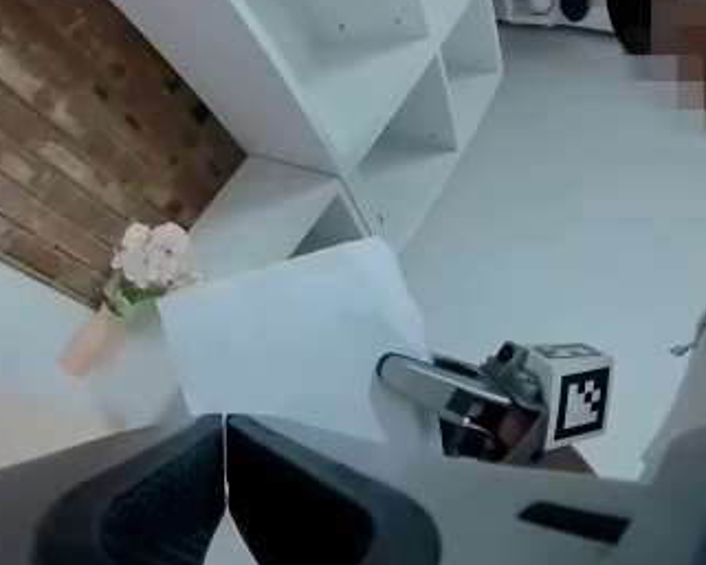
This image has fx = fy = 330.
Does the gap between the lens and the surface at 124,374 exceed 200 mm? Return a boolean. true
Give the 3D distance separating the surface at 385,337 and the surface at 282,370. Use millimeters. 89 mm
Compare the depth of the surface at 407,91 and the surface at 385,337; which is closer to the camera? the surface at 385,337
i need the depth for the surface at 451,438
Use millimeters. 298 mm
